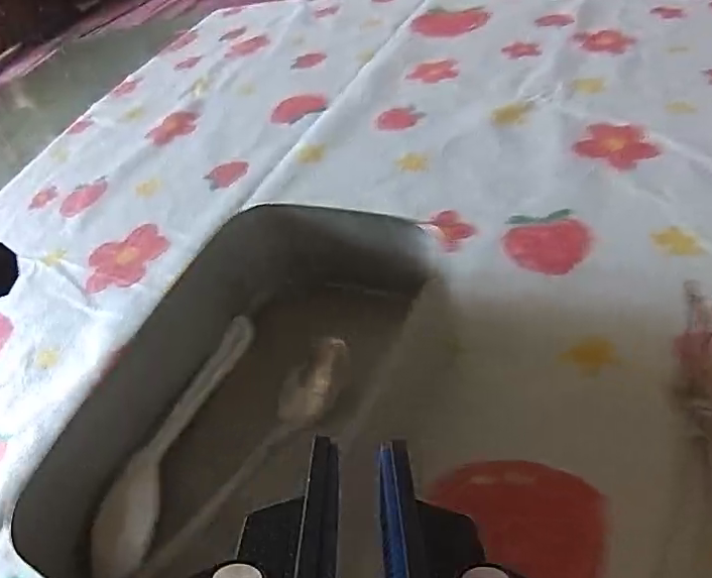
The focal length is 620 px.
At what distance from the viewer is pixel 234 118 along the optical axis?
0.525 meters

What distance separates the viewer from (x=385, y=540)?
89mm

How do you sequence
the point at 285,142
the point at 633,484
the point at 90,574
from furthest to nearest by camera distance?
the point at 285,142, the point at 90,574, the point at 633,484

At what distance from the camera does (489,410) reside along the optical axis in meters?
0.262

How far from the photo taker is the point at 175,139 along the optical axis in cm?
52.8

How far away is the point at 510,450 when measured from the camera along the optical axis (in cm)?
24.5

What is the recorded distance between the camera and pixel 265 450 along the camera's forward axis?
0.273 m

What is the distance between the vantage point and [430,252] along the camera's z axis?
275mm

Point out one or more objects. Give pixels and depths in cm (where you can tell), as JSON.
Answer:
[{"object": "metal spoon", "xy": [299, 405], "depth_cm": 28.2}, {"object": "flowered tablecloth", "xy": [561, 102], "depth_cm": 42.3}, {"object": "bare glass tabletop", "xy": [36, 112]}, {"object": "white plastic spoon", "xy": [130, 511], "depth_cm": 24.7}]

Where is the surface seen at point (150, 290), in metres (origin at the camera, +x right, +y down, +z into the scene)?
(-0.130, 0.000, 0.379)

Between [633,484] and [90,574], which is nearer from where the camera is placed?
[633,484]

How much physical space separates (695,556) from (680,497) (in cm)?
2.6

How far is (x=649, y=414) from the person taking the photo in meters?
0.239

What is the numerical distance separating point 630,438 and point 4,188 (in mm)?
611

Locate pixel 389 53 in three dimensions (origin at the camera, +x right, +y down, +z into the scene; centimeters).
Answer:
(3.1, -21.7, 54.6)

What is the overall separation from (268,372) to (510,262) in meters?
0.138

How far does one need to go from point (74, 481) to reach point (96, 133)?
459 millimetres

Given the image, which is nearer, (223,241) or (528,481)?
(528,481)
